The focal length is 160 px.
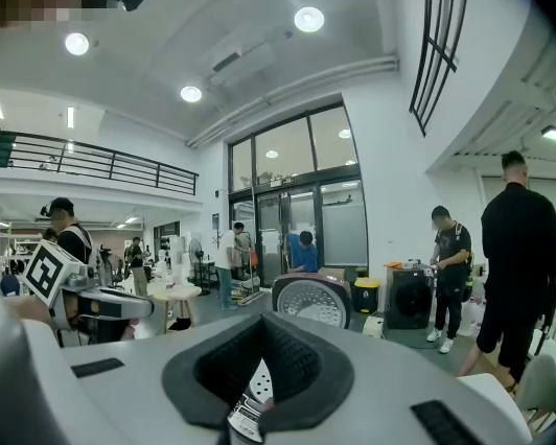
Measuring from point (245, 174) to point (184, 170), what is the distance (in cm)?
194.6

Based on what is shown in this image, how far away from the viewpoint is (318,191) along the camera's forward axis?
133.15 inches

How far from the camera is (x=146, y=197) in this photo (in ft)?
10.39

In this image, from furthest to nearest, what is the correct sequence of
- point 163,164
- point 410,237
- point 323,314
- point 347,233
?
point 163,164
point 347,233
point 410,237
point 323,314

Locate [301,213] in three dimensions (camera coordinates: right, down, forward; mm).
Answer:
(531, -203, 3564)

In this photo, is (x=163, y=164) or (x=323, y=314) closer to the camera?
(x=323, y=314)

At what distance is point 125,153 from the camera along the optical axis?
270.7 cm

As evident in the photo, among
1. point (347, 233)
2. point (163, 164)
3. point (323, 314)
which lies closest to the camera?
point (323, 314)

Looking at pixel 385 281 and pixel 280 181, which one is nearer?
pixel 385 281

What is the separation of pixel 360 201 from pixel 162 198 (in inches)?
185.06

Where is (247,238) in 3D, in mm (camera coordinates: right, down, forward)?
(-763, 399, 3836)

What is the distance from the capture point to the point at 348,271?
3011 mm

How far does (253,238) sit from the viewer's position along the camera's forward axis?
4052 mm

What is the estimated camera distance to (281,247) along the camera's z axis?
369.8 centimetres

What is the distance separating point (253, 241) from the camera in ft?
13.20

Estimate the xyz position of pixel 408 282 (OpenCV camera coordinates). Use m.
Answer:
(1.767, 0.770, 1.729)

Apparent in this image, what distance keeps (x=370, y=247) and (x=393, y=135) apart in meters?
2.17

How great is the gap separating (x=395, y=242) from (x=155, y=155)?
595.7cm

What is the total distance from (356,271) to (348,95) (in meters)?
3.80

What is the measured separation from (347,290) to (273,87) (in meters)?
4.66

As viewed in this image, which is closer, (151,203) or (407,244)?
(407,244)

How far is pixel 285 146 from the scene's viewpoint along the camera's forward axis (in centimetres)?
387.1

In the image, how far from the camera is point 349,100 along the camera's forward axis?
2.91 m
